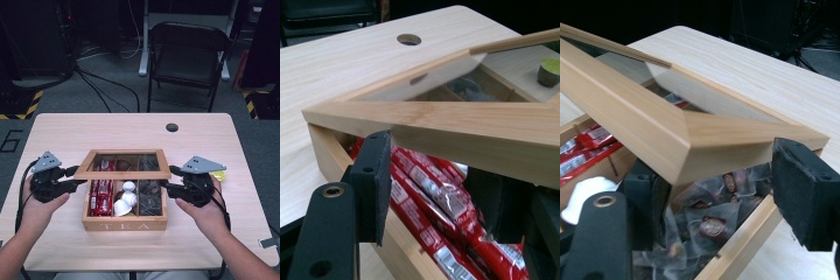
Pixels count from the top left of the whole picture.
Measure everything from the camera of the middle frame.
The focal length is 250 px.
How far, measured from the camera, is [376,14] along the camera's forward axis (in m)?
1.09

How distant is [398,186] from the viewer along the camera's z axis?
0.648ft

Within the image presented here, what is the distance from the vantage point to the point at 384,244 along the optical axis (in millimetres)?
197

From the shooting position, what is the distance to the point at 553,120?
74mm

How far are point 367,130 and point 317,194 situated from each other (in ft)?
0.31

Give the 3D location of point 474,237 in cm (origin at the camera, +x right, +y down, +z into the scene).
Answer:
(3.8, 6.8, 17.9)

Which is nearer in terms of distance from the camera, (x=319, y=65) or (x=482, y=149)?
(x=482, y=149)

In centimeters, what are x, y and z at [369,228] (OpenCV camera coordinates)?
(-1.6, 2.8, 7.9)

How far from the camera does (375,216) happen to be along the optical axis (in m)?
0.08

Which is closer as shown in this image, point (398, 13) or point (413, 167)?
point (413, 167)

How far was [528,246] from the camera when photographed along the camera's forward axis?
76 mm

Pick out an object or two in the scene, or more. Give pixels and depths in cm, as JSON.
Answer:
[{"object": "lid", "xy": [488, 134], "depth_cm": 7.7}]

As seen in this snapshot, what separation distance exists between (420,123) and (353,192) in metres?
0.04

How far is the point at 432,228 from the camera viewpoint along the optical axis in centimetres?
18.3

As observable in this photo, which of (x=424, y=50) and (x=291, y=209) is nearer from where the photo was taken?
(x=291, y=209)

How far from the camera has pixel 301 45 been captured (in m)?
0.45

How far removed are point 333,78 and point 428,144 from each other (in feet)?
1.11

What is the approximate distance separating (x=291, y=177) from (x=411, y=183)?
0.15m
